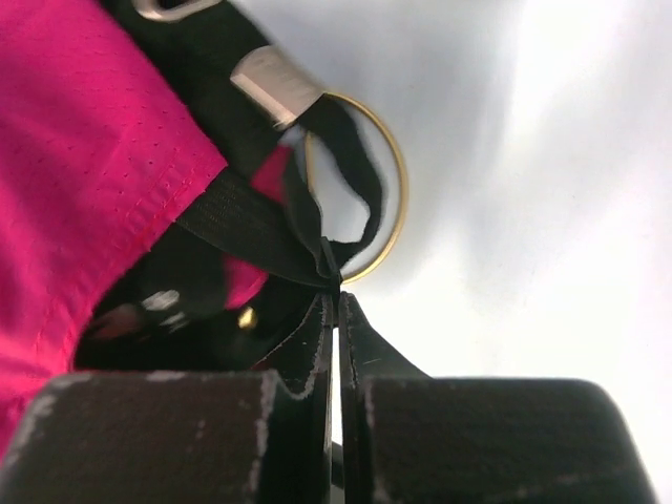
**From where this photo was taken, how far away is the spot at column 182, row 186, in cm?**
12.2 cm from the camera.

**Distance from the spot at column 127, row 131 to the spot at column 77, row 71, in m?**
I get 0.023 m.

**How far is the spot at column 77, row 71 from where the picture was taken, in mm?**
120 mm or so.

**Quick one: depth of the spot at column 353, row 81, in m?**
Its depth is about 0.279 m.

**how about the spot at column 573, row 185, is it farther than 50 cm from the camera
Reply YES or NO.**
NO

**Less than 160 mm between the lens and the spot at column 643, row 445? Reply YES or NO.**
NO

